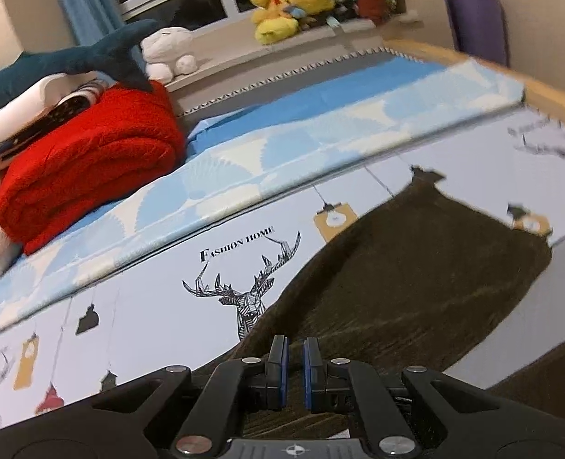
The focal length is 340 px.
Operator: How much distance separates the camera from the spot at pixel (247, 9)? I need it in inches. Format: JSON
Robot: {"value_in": 67.9}
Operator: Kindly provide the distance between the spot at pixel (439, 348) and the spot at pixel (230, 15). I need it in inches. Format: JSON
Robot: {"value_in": 80.1}
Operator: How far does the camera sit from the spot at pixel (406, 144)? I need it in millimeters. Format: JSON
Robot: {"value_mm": 628}
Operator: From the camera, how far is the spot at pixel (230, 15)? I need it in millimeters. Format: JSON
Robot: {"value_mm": 1723}
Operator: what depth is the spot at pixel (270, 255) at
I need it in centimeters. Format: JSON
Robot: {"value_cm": 50.2}
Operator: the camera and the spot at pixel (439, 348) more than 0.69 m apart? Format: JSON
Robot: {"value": false}
